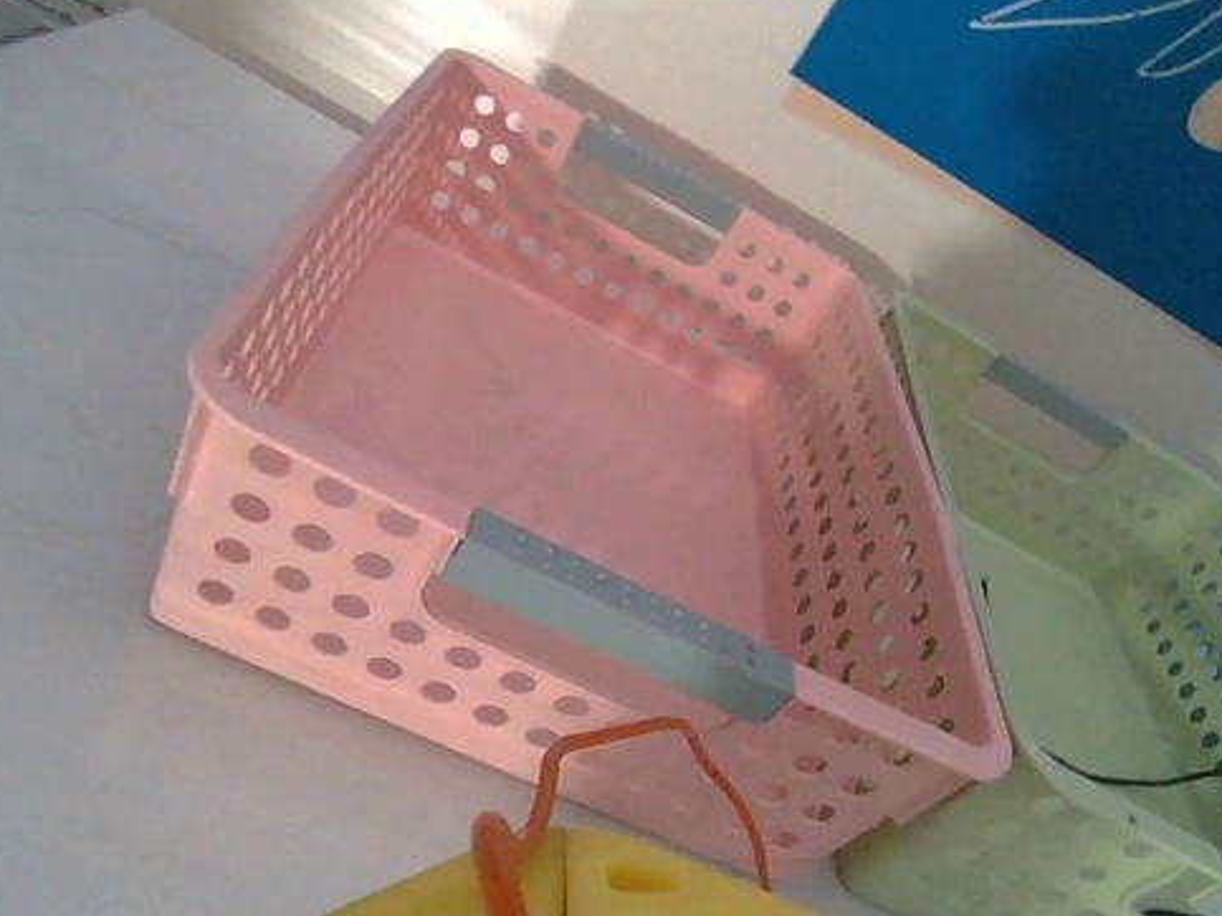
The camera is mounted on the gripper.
Q1. Width of the pink basket near column 552, row 454 please. Round it.
A1. 21 centimetres, roughly.

Q2. How much does the grey strip near column 507, row 563 measure along its longest side? Round it.
A2. Looks like 8 centimetres.

Q3. Where along the depth axis is the pale green basket near column 1160, row 649, counting from the camera? Round it.
A3. The camera is 48 centimetres from the pale green basket near column 1160, row 649.

Q4. Depth reading at the grey strip near column 507, row 563? Round it.
A4. Its depth is about 20 centimetres.

